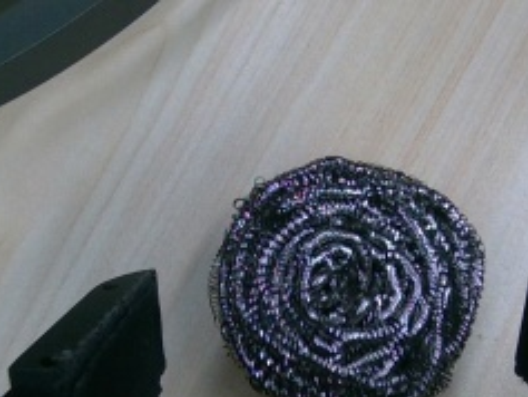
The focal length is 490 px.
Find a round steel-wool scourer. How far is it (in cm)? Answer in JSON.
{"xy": [348, 264], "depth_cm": 9.6}
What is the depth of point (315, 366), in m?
0.093
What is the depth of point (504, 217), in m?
0.139
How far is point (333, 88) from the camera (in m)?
0.145
